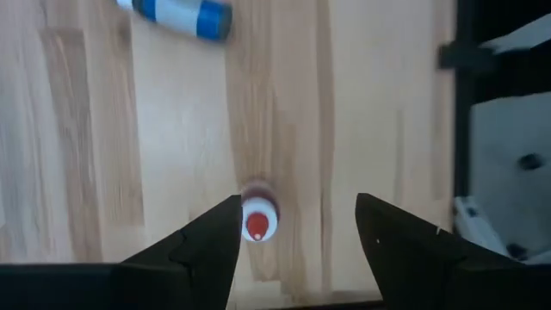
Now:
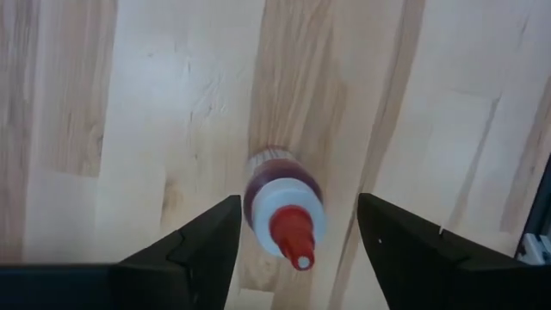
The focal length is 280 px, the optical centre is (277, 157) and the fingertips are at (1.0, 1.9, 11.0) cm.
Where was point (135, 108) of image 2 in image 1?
[159, 173]
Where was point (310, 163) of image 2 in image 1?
[282, 184]
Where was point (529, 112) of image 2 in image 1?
[427, 110]
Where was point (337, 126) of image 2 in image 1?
[293, 154]
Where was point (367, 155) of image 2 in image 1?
[320, 169]
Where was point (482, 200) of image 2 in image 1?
[414, 179]
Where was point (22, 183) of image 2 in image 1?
[98, 239]
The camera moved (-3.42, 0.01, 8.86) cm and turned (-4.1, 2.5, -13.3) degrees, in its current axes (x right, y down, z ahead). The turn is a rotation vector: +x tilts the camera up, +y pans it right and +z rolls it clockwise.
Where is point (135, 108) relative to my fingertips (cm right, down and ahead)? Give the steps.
Match in image 1: (159, 173)
Lens distortion: small
Corrected for the turn = (159, 173) rotated by (4.1, -2.5, 13.3) degrees = (146, 124)
Parallax in y = 124 - 108 = 16 px
Pixels from centre = 124 - 157 = -33 px
Depth = (focal length * move down - pixels from centre * move ahead) / parallax = (280 * 0.01 - (-33) * 8.86) / 16 = (2.8 - (-292.38)) / 16 = 295.18 / 16 = 18.4 cm
Right of the camera = (x - centre x) * depth / focal length = (135 - 277) * 18.4 / 280 = -9.3 cm
Down from the camera = (y - centre y) * depth / focal length = (108 - 157) * 18.4 / 280 = -3.2 cm
Offset = (right, down, depth) - fingertips = (-9.3, -3.2, 18.4) - (1.0, 1.9, 11.0) = (-10.3, -5.1, 7.4) cm
Would closing now pinch that exact spot? no
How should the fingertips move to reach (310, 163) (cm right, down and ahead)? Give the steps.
Match in image 1: (282, 184)
Lens distortion: small
Corrected for the turn = (282, 184) rotated by (4.1, -2.5, 13.3) degrees = (266, 163)
Parallax in x = 266 - 310 = -44 px
Pixels from centre = 266 - 277 = -11 px
Depth = (focal length * move right - pixels from centre * move ahead) / parallax = (280 * (-3.42) - (-11) * 8.86) / (-44) = (-957.6 - (-97.46)) / (-44) = -860.14 / (-44) = 19.5 cm
Right of the camera = (x - centre x) * depth / focal length = (310 - 277) * 19.5 / 280 = 2.3 cm
Down from the camera = (y - centre y) * depth / focal length = (163 - 157) * 19.5 / 280 = 0.4 cm
Offset = (right, down, depth) - fingertips = (2.3, 0.4, 19.5) - (1.0, 1.9, 11.0) = (1.3, -1.5, 8.5) cm
Would closing now pinch that exact spot? no
